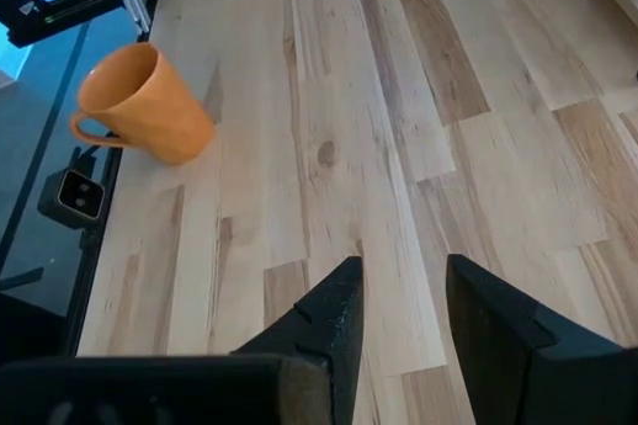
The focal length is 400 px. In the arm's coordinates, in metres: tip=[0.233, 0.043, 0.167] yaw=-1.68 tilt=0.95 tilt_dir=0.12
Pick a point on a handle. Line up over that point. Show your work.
Handle: at (112, 142)
Where the gripper would land: (469, 375)
Offset right in the picture ≈ -0.321 m
Offset up in the picture ≈ 0.225 m
Picture right, in the arm's axes = (cos(yaw), sin(yaw)) = (cos(-1.68), sin(-1.68)) = (-0.109, -0.994)
Picture up, in the arm's axes = (-sin(yaw), cos(yaw)) = (0.994, -0.109)
Move = offset right × picture right + offset up × picture up = -0.321 × (-0.109, -0.994) + 0.225 × (0.994, -0.109) = (0.259, 0.295) m
New position = tip + move = (0.233, 0.043) + (0.259, 0.295) = (0.492, 0.338) m
Length of the move = √(0.259² + 0.295²) = 0.393 m
Lined up already (within 0.02 m)? 0.393 ≥ 0.02, so no
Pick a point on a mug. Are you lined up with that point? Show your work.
Mug: at (134, 96)
Where the gripper would land: (469, 375)
Offset right in the picture ≈ -0.246 m
Offset up in the picture ≈ 0.219 m
Picture right, in the arm's axes = (cos(yaw), sin(yaw)) = (cos(-1.68), sin(-1.68)) = (-0.109, -0.994)
Picture up, in the arm's axes = (-sin(yaw), cos(yaw)) = (0.994, -0.109)
Move = offset right × picture right + offset up × picture up = -0.246 × (-0.109, -0.994) + 0.219 × (0.994, -0.109) = (0.244, 0.221) m
New position = tip + move = (0.233, 0.043) + (0.244, 0.221) = (0.477, 0.264) m
Length of the move = √(0.244² + 0.221²) = 0.329 m
Lined up (within 0.02 m)? 0.329 ≥ 0.02, so no
